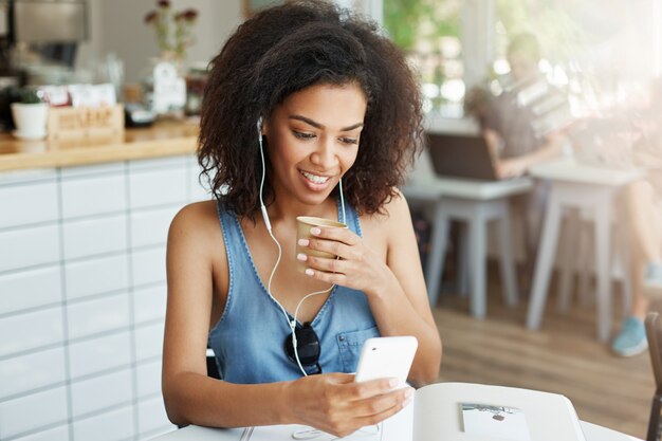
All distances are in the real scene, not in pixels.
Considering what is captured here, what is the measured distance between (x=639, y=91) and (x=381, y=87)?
9.31 ft

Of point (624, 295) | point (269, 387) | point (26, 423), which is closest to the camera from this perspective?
point (269, 387)

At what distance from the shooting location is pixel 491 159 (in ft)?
14.4

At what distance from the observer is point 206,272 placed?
148 cm

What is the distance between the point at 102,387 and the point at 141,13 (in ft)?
12.9

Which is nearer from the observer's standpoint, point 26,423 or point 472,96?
point 26,423

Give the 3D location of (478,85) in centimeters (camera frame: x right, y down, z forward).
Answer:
(85, -78, 507)

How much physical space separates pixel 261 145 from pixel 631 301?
123 inches

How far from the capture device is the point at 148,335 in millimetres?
2783

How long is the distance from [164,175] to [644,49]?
100 inches

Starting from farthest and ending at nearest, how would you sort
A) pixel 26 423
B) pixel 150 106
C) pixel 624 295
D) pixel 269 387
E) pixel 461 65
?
pixel 461 65, pixel 624 295, pixel 150 106, pixel 26 423, pixel 269 387

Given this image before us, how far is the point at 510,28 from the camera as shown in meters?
4.93

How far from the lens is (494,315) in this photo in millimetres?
4457

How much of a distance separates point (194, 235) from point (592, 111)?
3.43 meters

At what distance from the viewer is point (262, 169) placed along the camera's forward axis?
154cm

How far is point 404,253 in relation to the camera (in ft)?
5.38

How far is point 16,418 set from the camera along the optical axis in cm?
245

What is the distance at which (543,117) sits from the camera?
470 cm

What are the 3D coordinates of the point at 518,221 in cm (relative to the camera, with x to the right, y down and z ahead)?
(110, 1, 520)

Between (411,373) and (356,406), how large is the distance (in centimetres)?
46

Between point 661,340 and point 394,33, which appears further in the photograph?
point 394,33

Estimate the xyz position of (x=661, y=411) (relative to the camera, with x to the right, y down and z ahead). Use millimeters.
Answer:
(591, 343, 1580)
